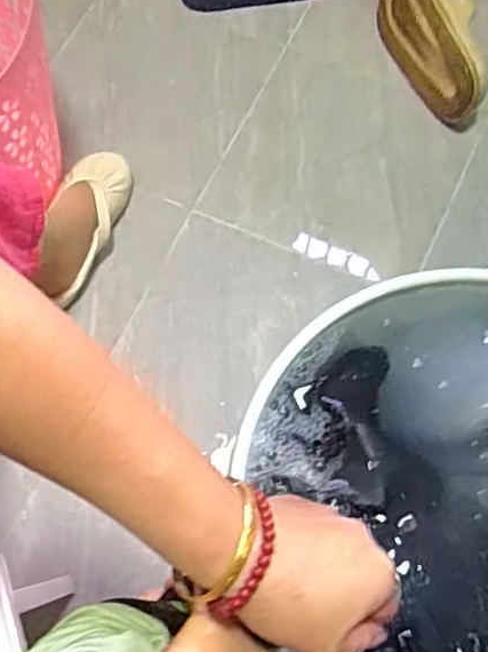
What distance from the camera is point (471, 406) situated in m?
0.49

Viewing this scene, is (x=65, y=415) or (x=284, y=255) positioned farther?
(x=284, y=255)

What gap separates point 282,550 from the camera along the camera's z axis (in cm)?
30.0

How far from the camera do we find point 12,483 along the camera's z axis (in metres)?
0.77

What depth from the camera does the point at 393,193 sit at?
97.2cm

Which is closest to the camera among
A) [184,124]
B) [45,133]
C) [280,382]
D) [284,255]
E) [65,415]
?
[65,415]

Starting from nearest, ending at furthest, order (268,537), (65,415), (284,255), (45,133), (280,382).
(65,415) → (268,537) → (280,382) → (45,133) → (284,255)

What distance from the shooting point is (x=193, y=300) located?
0.87 metres

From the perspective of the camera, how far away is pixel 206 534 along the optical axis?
284 mm

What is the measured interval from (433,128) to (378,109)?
8.2cm

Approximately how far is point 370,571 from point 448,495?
0.545 ft

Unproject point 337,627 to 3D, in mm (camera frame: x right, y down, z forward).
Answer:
(42, 137, 301)

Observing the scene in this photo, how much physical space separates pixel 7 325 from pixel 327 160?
2.684 ft

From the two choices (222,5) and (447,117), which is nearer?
(447,117)

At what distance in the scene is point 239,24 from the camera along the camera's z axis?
1.09 metres

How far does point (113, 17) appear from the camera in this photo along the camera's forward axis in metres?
1.07

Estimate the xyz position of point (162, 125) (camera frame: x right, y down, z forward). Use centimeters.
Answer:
(-12.0, -29.3, 100.5)

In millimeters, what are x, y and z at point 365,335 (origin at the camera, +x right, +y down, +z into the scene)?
(87, 8, 497)

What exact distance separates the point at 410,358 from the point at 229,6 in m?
0.81

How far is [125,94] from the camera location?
1017 mm

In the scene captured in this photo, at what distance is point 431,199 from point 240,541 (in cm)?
76.3

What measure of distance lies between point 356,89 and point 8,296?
2.856 feet
